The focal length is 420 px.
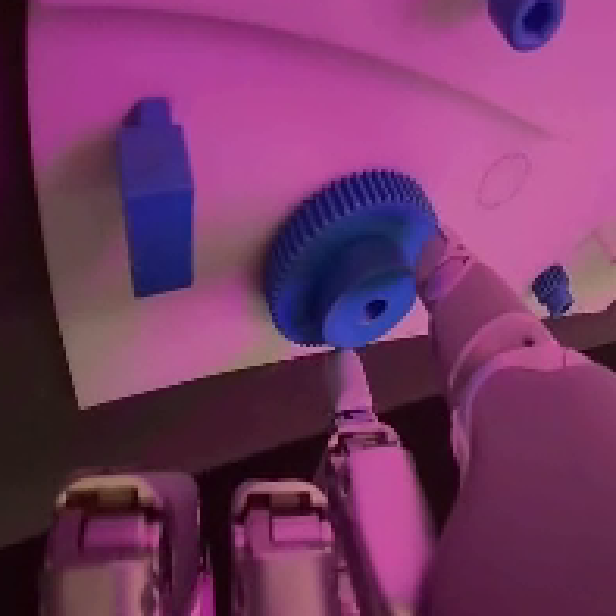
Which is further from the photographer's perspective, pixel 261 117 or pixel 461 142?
pixel 461 142

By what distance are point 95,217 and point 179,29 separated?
1.60 inches

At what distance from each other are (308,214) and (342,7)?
0.05m

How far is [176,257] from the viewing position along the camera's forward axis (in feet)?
0.28

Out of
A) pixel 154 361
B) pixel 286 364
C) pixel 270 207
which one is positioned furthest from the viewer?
pixel 286 364

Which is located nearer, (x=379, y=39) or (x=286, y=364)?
(x=379, y=39)

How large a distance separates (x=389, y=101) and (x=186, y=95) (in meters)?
0.05

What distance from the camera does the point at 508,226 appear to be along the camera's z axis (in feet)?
0.56

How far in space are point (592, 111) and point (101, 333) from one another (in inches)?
6.84

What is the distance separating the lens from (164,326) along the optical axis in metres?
0.14

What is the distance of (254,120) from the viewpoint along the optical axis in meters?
0.10

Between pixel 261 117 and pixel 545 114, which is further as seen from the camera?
pixel 545 114

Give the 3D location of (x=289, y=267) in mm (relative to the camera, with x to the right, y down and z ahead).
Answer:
(-5, -9, 124)

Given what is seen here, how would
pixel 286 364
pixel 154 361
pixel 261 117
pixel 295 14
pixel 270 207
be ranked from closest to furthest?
pixel 295 14 → pixel 261 117 → pixel 270 207 → pixel 154 361 → pixel 286 364

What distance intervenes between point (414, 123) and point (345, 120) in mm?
21

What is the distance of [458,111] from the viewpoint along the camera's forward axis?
11.6 cm

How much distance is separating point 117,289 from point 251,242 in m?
0.04

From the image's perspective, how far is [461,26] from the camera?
0.09 m

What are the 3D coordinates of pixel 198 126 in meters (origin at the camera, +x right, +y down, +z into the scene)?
(-0.025, -0.032, 0.095)

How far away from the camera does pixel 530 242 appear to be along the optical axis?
0.19 meters

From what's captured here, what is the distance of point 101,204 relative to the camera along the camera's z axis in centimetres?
9.9

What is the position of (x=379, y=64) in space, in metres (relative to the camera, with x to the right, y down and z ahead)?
(0.014, -0.047, 0.098)

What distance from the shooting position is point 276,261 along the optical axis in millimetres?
128
